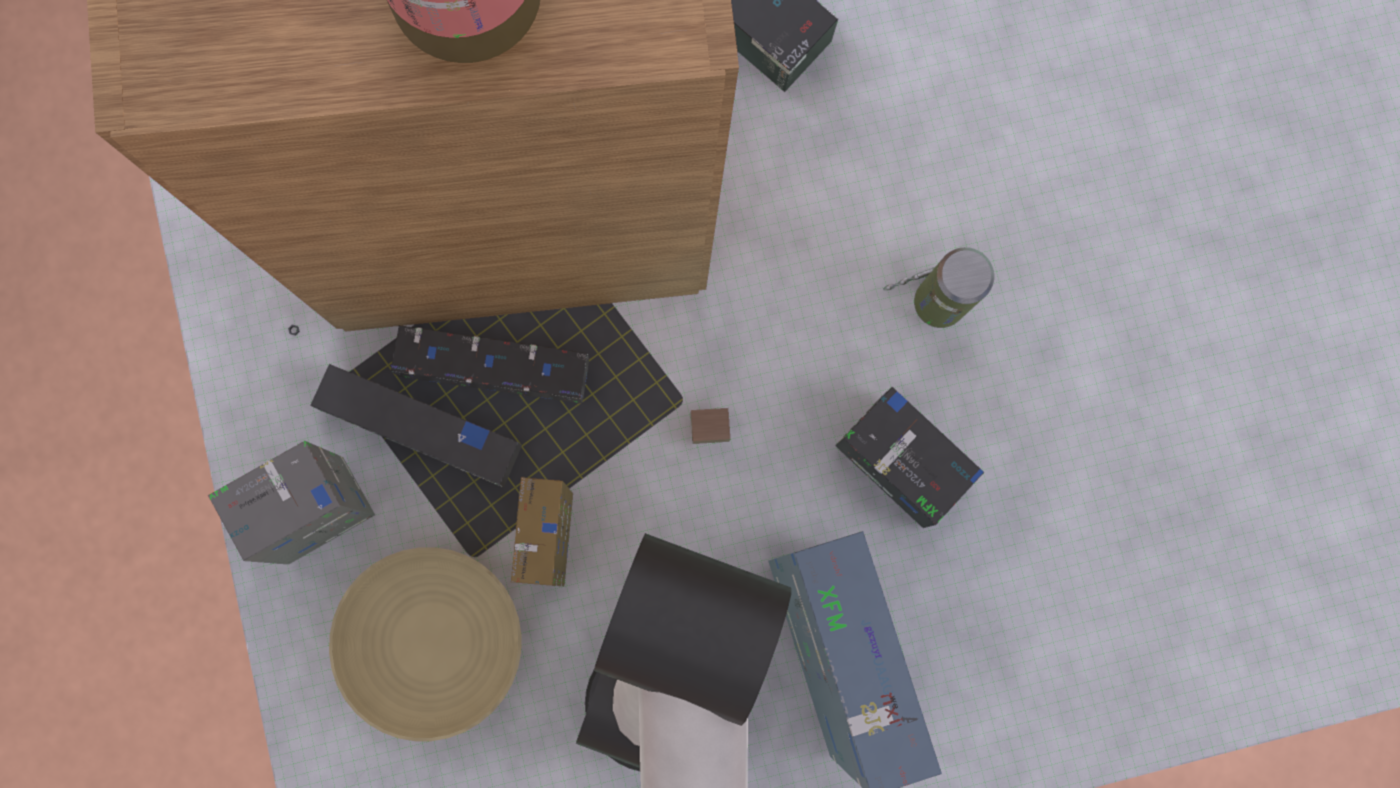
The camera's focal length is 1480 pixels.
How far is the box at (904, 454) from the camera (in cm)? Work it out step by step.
Physical size ≈ 11.9 cm
Edge pixels: (863, 416), (956, 502)
Apparent size = √((956 − 863)² + (502 − 416)²) = 127 px
Distance = focal length × physical size / apparent size = 1480 × 11.9 / 127 = 138.7 cm
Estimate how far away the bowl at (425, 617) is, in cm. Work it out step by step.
Physical size ≈ 18.0 cm
Edge pixels: (425, 547), (425, 740)
Apparent size = 740 − 547 = 193 px
Distance = focal length × physical size / apparent size = 1480 × 18.0 / 193 = 138.0 cm
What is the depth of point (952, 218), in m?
1.50
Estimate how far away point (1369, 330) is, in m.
1.50
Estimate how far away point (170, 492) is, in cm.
235.6
